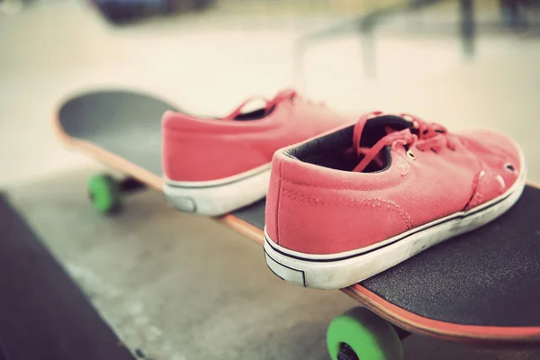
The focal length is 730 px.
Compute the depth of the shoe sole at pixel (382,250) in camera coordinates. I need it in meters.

0.590 m, roughly.

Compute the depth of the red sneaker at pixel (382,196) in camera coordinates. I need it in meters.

0.586 m, roughly.

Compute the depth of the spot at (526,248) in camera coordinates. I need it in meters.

0.620 m, roughly.

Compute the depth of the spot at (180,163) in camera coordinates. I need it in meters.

0.729 m, roughly.

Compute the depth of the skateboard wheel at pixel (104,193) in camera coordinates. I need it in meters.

1.007 m, roughly.

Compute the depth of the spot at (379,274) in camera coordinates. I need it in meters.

0.602 m, roughly.

